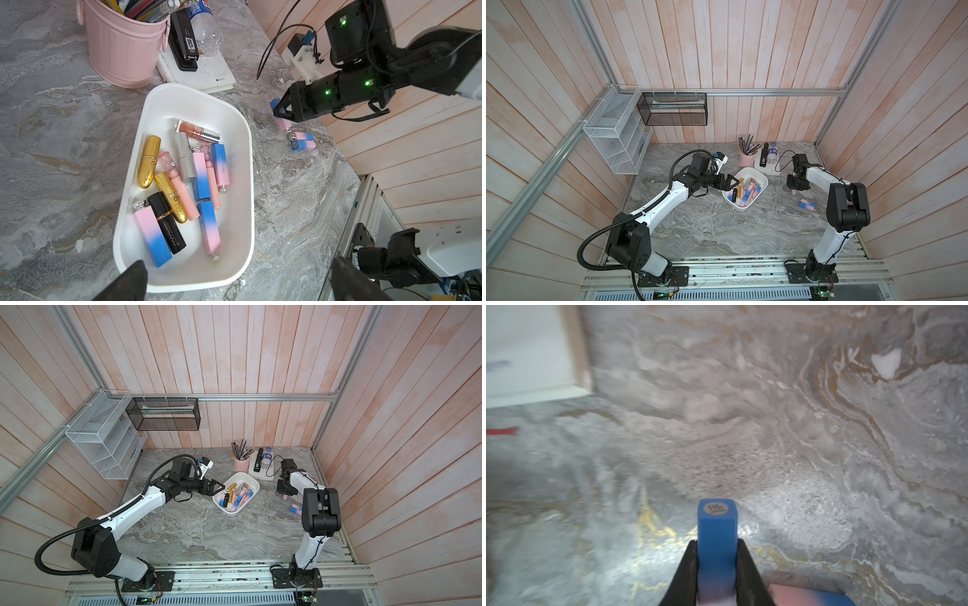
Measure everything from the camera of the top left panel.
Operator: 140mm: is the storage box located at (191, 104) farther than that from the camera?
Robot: yes
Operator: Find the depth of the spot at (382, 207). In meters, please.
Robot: about 0.612m
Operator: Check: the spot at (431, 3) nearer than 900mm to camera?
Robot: yes
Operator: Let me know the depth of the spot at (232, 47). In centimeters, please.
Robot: about 48.2cm
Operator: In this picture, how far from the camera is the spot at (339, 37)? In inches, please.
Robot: about 10.3in
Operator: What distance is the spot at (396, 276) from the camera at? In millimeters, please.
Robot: about 373mm
